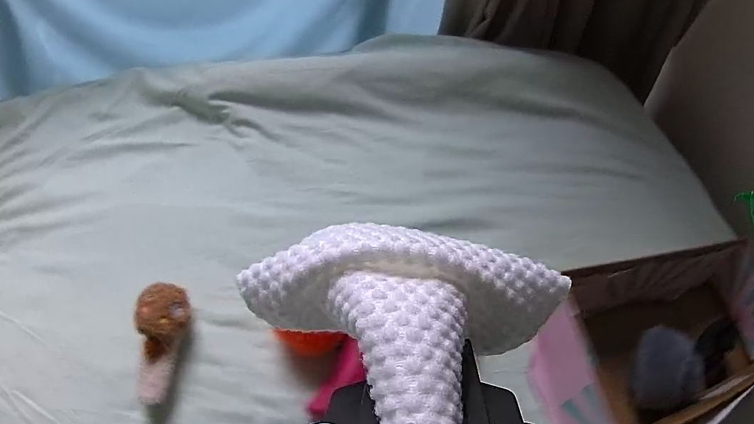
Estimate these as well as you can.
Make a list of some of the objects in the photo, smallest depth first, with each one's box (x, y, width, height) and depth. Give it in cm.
- brown plush toy: [134, 283, 58, 123]; 36.0 cm
- pink fabric object: [307, 338, 59, 83]; 37.2 cm
- dark gray fuzzy object: [629, 326, 75, 86]; 38.0 cm
- orange ball: [274, 329, 74, 28]; 38.5 cm

